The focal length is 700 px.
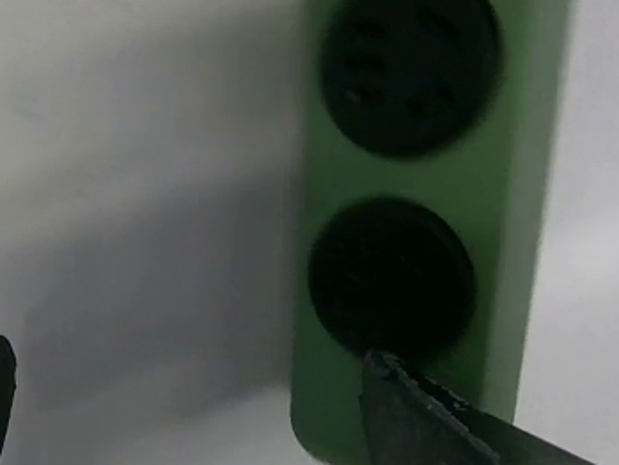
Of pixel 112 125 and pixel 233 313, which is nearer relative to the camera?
pixel 112 125

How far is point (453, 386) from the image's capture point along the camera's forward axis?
0.14m

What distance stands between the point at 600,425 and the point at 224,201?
0.16 meters

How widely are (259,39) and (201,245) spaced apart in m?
0.05

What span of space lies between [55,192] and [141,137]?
0.076 feet

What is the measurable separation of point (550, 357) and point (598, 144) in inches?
2.61

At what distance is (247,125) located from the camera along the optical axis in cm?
16.8

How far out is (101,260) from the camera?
159mm

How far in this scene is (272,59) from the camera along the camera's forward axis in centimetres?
16.7

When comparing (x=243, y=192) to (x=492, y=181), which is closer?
(x=492, y=181)

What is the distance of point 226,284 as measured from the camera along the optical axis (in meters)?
0.17

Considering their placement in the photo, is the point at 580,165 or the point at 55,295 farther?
the point at 580,165

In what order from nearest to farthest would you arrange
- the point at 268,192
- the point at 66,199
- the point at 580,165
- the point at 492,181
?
the point at 492,181 < the point at 66,199 < the point at 268,192 < the point at 580,165

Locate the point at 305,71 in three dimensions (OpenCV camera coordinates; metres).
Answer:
(-0.001, -0.038, 0.172)

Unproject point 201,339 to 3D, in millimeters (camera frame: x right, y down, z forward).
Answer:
(-28, 27, 174)

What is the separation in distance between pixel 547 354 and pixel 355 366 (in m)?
0.10

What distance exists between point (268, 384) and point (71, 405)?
0.05m

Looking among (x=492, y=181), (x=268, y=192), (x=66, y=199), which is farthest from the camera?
(x=268, y=192)

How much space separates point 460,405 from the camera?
0.364 ft

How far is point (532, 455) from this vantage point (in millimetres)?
92

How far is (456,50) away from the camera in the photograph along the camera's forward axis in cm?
12.7

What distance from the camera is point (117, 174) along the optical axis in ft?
0.51

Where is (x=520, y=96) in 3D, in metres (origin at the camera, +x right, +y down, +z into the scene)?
(0.036, -0.023, 0.126)
